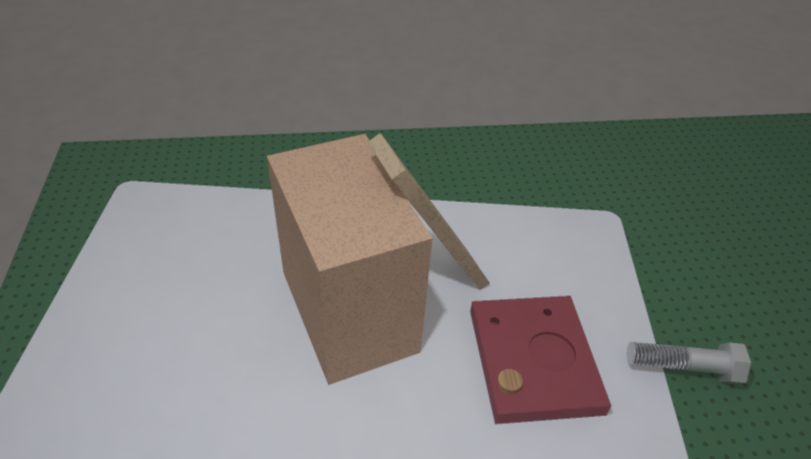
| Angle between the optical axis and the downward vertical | 45 degrees |
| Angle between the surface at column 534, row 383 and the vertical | 90 degrees |
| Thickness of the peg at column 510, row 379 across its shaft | 0.019 m |
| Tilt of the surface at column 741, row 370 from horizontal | 60 degrees |
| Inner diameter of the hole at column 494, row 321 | 0.008 m |
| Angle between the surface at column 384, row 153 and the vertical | 61 degrees |
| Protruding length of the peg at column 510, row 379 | 0.006 m |
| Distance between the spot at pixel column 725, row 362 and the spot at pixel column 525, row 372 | 0.165 m |
